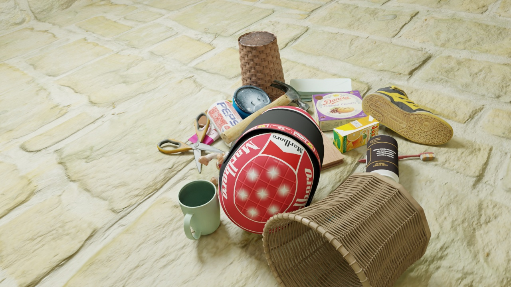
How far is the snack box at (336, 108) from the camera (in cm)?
108.5
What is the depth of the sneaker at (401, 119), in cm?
99.9
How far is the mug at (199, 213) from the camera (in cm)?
78.7
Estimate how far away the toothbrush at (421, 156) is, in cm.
91.6
